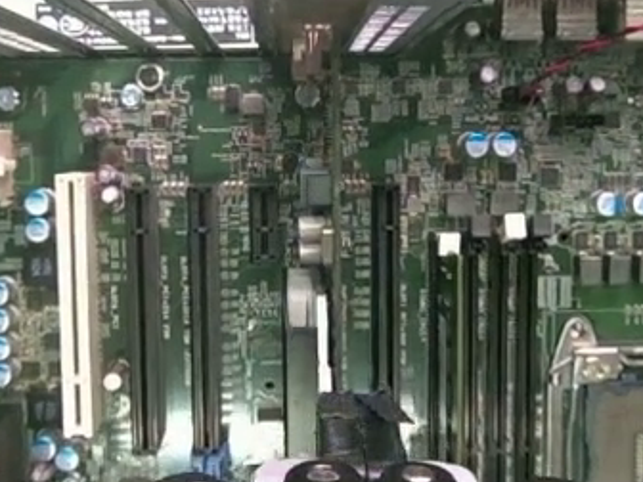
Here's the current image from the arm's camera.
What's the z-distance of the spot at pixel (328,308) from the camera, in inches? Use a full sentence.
The spot at pixel (328,308) sits 7.5 inches from the camera.
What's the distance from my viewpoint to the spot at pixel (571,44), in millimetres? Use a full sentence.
In camera coordinates, the spot at pixel (571,44) has a depth of 248 millimetres.
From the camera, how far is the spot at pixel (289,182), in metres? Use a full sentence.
The camera sees the spot at pixel (289,182) at a depth of 0.254 metres.
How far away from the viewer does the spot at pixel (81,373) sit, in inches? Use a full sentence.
Measured from the camera, the spot at pixel (81,373) is 9.8 inches away.
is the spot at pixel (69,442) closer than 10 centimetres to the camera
no
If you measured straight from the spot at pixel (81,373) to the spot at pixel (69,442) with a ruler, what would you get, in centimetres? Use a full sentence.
Taking depth into account, the spot at pixel (81,373) and the spot at pixel (69,442) are 2.8 centimetres apart.
